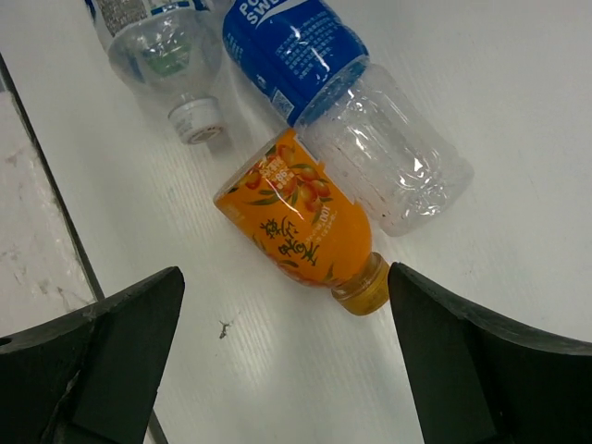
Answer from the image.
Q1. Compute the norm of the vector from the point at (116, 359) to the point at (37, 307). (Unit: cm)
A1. Around 22.1 centimeters

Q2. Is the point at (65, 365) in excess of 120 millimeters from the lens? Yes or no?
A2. No

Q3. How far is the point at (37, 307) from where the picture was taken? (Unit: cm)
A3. Around 26.3 centimeters

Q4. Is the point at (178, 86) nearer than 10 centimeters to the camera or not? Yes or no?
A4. No

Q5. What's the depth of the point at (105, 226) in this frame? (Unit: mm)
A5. Around 262 millimeters

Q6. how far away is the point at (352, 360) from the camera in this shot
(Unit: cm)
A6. Around 25.8 centimeters

